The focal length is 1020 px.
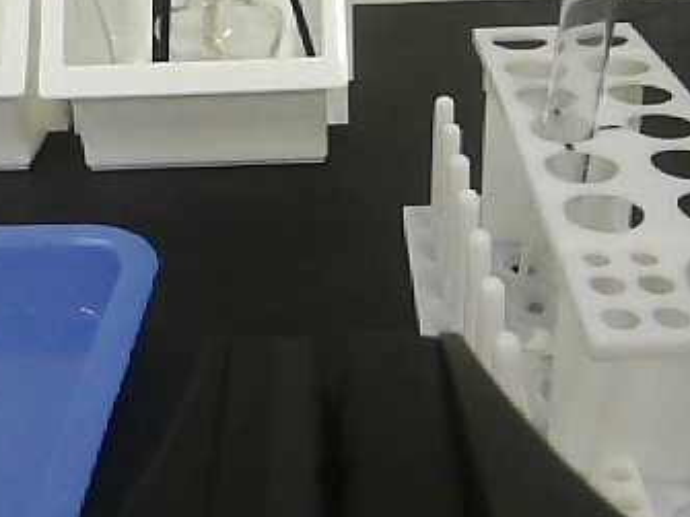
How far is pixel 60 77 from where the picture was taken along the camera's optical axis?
1.637ft

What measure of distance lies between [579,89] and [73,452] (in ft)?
0.667

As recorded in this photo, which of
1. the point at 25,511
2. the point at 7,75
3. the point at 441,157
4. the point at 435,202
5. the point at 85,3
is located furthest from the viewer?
the point at 85,3

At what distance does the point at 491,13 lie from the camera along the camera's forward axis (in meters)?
0.749

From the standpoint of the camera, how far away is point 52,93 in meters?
0.497

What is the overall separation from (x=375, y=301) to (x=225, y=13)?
24.1 cm

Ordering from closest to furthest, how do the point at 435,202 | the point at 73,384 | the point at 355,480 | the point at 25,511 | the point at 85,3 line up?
1. the point at 355,480
2. the point at 25,511
3. the point at 73,384
4. the point at 435,202
5. the point at 85,3

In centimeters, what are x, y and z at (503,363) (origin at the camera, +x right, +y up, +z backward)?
(4.5, -3.0, -29.6)

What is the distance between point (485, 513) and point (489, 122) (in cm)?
35.2

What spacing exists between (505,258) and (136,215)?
184 mm

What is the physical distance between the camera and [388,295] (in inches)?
17.33

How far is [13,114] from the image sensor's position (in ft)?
1.728

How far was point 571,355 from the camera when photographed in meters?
0.307

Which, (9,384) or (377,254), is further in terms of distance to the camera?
(377,254)

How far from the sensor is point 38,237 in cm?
42.7

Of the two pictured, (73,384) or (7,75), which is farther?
(7,75)

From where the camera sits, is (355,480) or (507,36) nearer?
(355,480)

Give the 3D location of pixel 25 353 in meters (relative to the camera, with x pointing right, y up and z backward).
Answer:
(-0.127, -0.038, -0.410)

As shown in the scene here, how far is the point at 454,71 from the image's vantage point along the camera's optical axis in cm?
65.2

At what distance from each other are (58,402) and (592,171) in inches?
8.32

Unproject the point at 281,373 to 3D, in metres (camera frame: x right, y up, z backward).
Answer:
(-0.007, -0.012, -0.105)

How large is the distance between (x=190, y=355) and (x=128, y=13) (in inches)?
12.90

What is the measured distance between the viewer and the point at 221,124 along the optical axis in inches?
20.82
